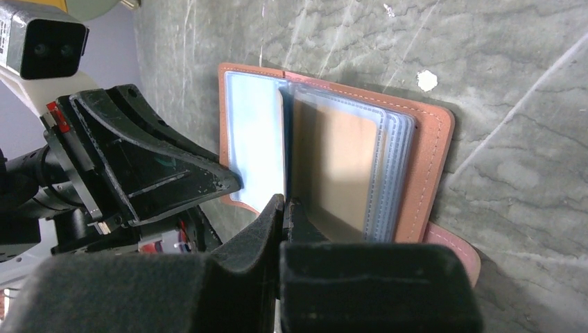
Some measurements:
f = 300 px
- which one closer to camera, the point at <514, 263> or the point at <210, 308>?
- the point at <210, 308>
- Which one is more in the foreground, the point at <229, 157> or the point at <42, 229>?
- the point at <229, 157>
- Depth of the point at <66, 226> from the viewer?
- approx. 14.3 inches
